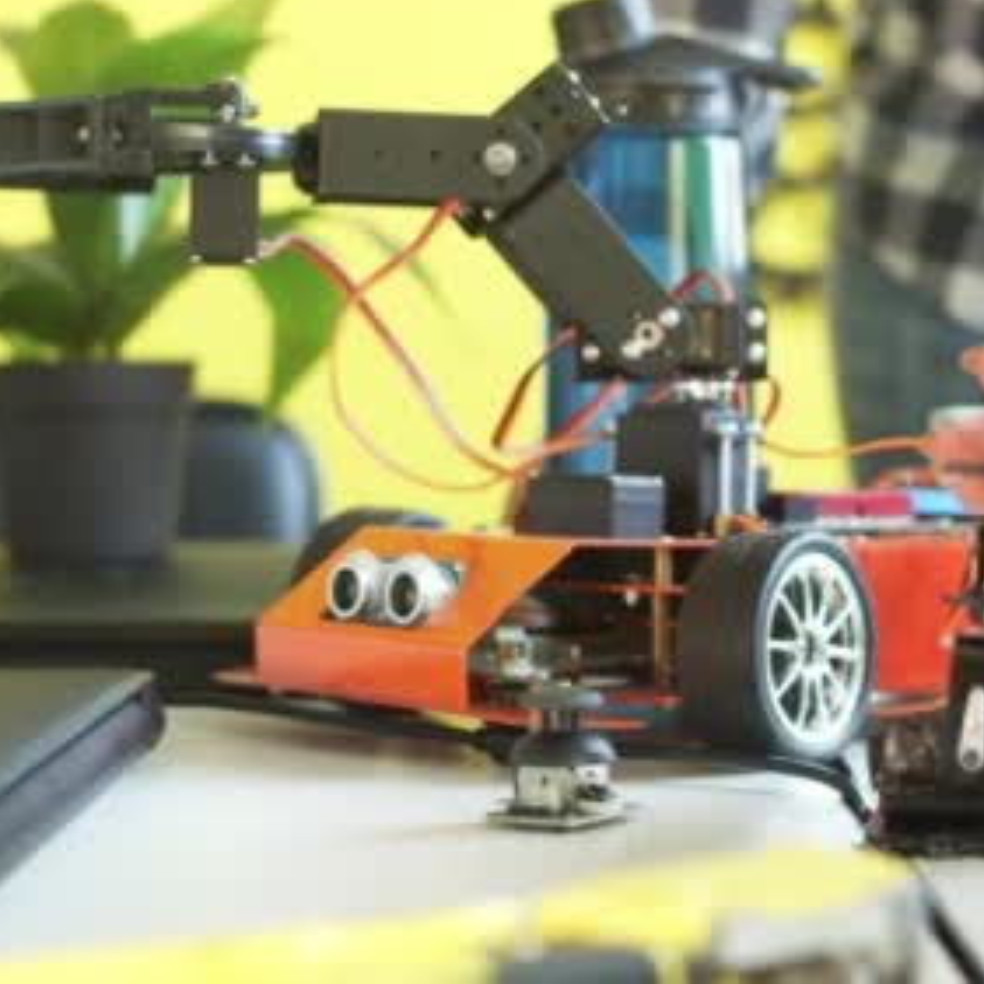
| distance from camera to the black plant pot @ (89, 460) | 5 ft |
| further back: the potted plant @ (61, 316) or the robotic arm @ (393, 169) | the potted plant |
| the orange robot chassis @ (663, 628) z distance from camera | 4 ft |
